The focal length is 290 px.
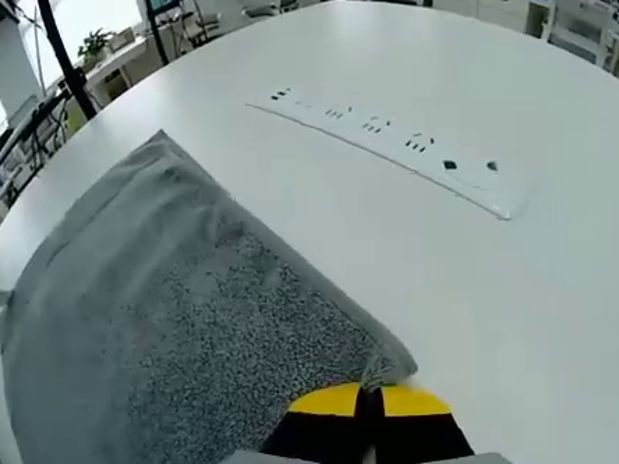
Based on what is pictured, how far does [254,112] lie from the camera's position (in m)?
0.29

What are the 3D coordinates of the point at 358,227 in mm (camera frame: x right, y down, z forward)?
(29, -3, 172)

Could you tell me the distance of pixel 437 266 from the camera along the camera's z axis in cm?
14.7

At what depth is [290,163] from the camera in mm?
221

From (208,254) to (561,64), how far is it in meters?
0.60

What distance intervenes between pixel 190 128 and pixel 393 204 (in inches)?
9.58

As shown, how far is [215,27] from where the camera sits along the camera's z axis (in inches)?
91.28

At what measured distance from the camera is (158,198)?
0.707ft

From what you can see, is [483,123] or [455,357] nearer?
[455,357]

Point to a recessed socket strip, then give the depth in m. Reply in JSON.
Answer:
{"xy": [388, 144], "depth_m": 0.215}

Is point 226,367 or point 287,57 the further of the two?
point 287,57

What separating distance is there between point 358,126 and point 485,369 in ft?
0.67

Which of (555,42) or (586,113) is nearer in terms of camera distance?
(586,113)

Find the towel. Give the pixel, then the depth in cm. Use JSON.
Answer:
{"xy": [165, 332], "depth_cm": 14.1}

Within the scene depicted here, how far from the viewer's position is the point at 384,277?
0.15 meters

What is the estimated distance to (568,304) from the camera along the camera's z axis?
0.11 metres

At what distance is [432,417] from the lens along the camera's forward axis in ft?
0.24

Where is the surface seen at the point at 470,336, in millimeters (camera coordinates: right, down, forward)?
(77, 51, 121)

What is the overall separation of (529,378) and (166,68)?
76.3 centimetres
